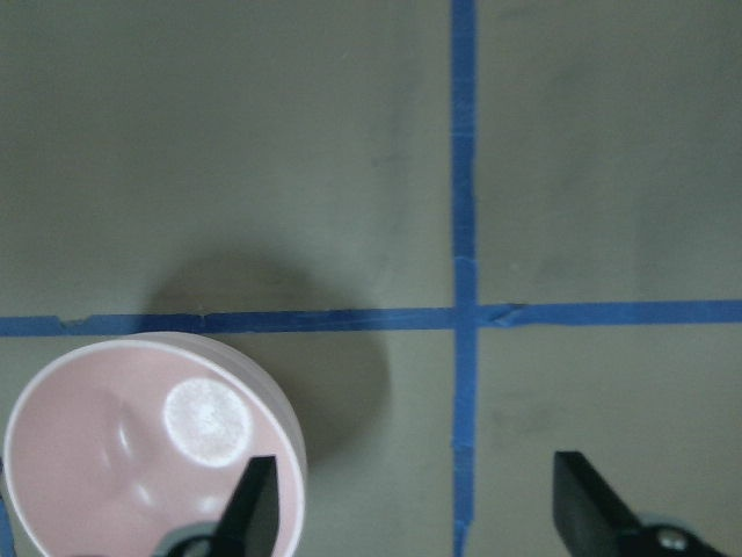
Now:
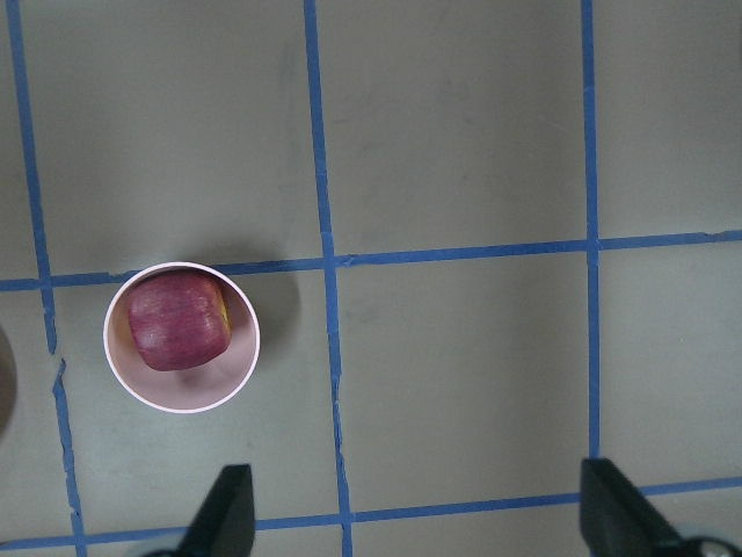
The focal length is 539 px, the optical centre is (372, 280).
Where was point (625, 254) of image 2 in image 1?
out of view
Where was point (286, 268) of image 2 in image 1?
[379, 325]
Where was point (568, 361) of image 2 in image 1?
out of view
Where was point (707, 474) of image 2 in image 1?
out of view
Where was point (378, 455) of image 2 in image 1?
out of view
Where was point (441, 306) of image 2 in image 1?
[691, 416]
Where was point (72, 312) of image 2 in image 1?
[2, 378]
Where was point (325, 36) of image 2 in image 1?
out of view
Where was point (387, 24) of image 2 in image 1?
out of view
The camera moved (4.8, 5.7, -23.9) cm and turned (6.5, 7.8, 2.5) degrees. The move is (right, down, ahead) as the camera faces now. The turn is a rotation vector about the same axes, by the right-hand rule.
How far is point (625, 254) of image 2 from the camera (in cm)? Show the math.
Match in image 1: out of view, so can't triangulate
Depth by eye ≈ 48.4 cm
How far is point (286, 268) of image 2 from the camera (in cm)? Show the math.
Match in image 1: (379, 325)
Lens distortion: small
Without the rotation = (379, 325) rotated by (-6.5, -7.8, -2.5) degrees = (308, 389)
Disparity in y = 389 − 268 = 121 px
Pixels from centre = 389 − 280 = 109 px
Depth = (focal length × move down − pixels from centre × move ahead) / disparity = (539 × 5.7 − 109 × (-23.9)) / 121 = (3072.3 − (-2605.1)) / 121 = 5677.4 / 121 = 46.9 cm
